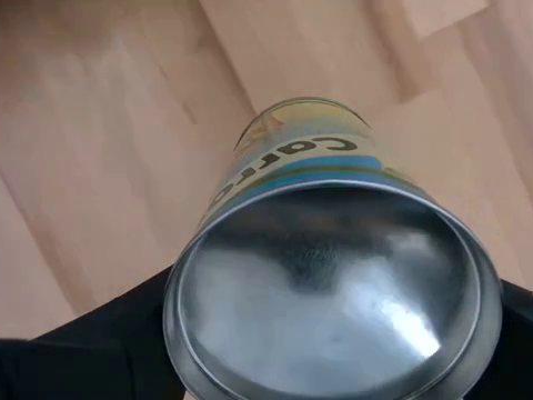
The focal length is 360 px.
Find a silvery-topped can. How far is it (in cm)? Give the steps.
Pixel: (334, 298)
Endpoints: (185, 248), (482, 248)
Apparent span = 482 - 185 = 297 px
True span ~ 5.9 cm
Depth = focal length * true span / apparent span = 360 * 5.9 / 297 = 7.2 cm
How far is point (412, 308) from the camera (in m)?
0.076
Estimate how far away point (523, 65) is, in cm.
18.7
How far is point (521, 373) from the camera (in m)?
0.067
